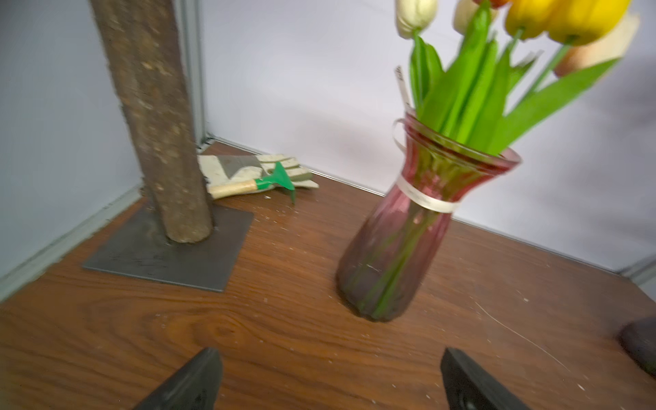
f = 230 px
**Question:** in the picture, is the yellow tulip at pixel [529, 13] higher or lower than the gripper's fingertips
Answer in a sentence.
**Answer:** The yellow tulip at pixel [529, 13] is higher in the picture.

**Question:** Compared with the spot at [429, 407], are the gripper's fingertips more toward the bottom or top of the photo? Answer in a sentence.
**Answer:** The gripper's fingertips are closer to the top edge than the spot at [429, 407].

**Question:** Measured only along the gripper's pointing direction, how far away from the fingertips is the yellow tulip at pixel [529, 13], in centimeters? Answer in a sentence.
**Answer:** For the fingertips to be even with the yellow tulip at pixel [529, 13], the arm must advance 14.2 cm.

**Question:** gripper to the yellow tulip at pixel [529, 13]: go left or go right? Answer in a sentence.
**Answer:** For alignment with the yellow tulip at pixel [529, 13], the direction of travel is right.

